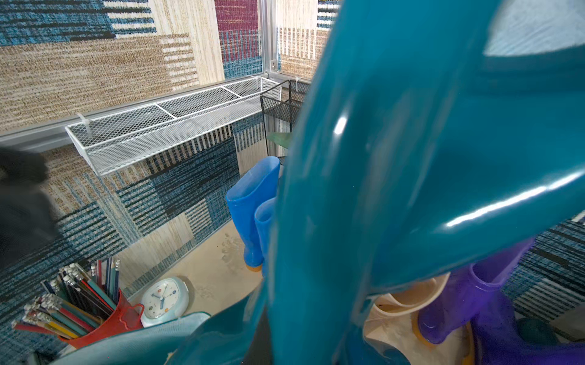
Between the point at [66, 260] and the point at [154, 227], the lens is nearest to the point at [66, 260].
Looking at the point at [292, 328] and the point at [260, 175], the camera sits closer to the point at [292, 328].
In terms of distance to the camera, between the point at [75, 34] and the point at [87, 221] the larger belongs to the point at [87, 221].
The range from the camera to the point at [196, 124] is 18.0 inches.
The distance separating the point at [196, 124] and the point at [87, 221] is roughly 11.4 inches.
